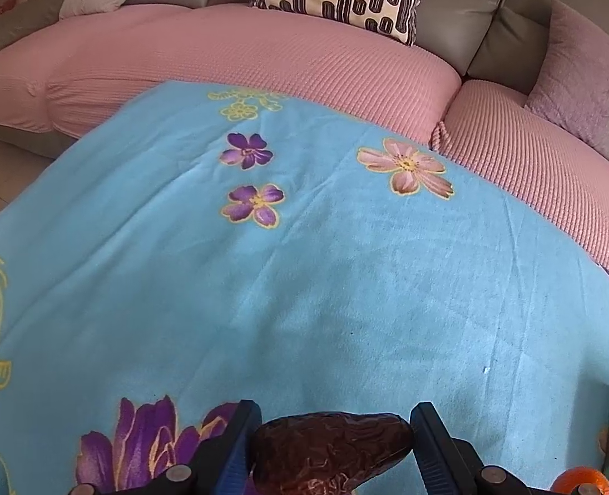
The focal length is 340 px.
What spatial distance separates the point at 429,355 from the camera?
0.181 metres

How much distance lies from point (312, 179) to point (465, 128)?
12.17 inches

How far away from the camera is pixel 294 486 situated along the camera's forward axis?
8.2 cm

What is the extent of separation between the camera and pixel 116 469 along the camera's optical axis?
4.58 inches

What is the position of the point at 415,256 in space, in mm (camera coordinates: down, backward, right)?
(4, -226, 75)

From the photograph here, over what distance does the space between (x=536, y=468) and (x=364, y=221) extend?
0.202m

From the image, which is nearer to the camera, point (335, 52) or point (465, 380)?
point (465, 380)

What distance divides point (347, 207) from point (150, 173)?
151 millimetres

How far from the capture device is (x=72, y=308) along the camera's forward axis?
16.3cm

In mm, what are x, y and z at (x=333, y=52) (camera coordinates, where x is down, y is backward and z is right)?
(-320, -486, 38)

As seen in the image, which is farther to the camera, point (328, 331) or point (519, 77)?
point (519, 77)

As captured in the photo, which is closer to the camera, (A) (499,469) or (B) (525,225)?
(A) (499,469)

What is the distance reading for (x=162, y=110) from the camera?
11.87 inches

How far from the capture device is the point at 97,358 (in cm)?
14.9

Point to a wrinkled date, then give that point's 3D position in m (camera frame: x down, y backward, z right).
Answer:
(328,457), at (0.061, -0.086, 0.006)

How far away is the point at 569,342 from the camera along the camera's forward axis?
200mm

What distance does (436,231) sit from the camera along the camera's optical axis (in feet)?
0.801
